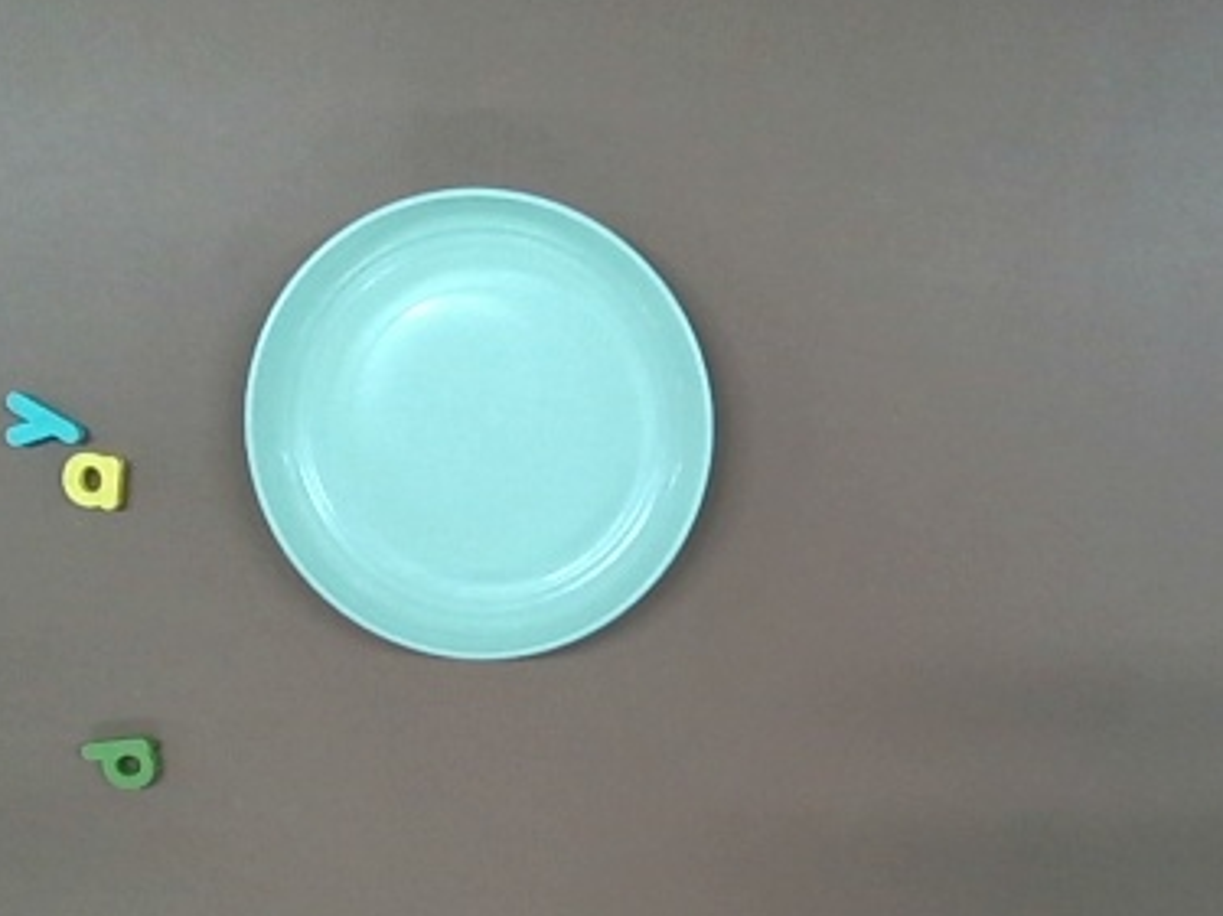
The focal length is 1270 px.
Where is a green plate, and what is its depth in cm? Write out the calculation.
Pixel: (477, 422)
Opposite edges: (479, 190), (479, 660)
Size in pixels = 660 - 190 = 470 px
True size ≈ 20.1 cm
Distance from the camera = focal length × true size / size in pixels = 1270 × 20.1 / 470 = 54.3 cm
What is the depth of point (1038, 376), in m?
0.553
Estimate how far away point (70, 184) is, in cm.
54.3
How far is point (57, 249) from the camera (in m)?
0.549
